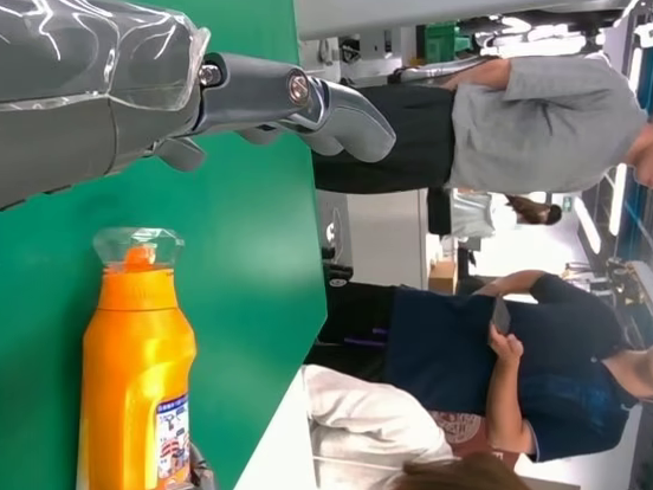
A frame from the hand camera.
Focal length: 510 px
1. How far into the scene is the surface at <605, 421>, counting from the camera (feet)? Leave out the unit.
4.3
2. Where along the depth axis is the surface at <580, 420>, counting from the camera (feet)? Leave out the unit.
4.3
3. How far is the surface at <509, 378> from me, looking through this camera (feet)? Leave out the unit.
4.4
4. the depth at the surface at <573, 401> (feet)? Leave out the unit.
4.3
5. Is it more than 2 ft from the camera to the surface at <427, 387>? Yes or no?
Yes.
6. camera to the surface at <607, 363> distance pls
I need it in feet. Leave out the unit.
4.4
